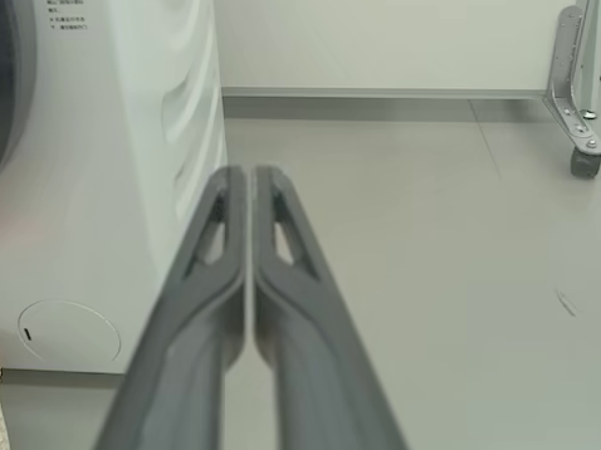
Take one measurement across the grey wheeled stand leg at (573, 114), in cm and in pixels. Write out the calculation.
Actual size ≈ 27.3 cm
Endpoints: (558, 19), (583, 177)
Size in the image = sqrt((583 - 558)^2 + (177 - 19)^2) = 160 px
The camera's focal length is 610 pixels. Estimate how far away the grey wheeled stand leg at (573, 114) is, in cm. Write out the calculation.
Distance from the camera = focal length * actual size / size in the image = 610 * 27.3 / 160 = 104.1 cm
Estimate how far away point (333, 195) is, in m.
1.034
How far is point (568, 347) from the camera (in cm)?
70.9
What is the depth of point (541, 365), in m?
0.694
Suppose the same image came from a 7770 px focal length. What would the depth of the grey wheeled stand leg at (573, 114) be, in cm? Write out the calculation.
Distance from the camera = focal length * actual size / size in the image = 7770 * 27.3 / 160 = 1325.8 cm
